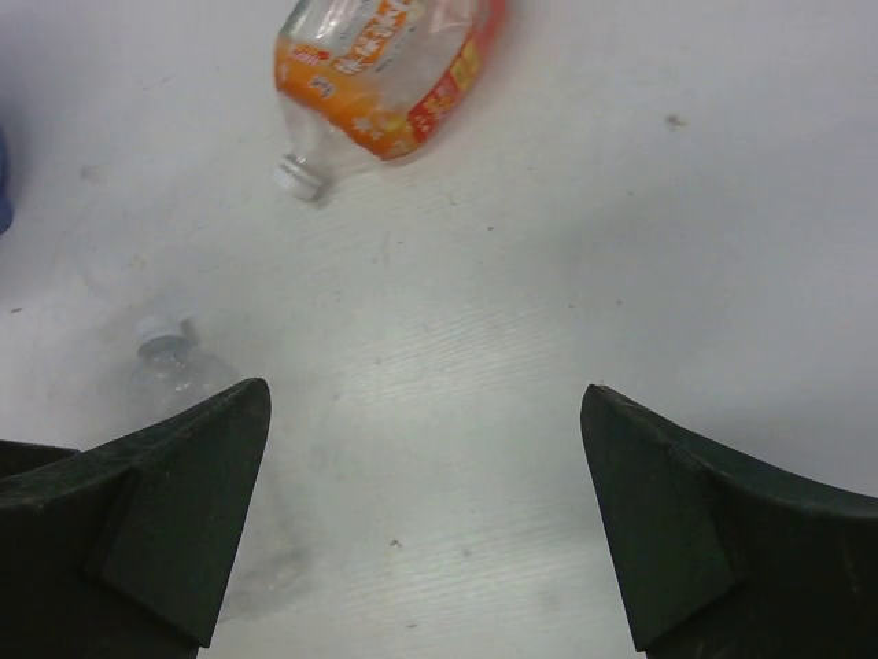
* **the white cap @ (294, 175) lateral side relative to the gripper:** Left.
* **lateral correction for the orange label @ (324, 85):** Left by 2.5 in.
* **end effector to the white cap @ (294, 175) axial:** 8.8 in.
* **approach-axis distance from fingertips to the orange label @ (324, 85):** 9.3 in.
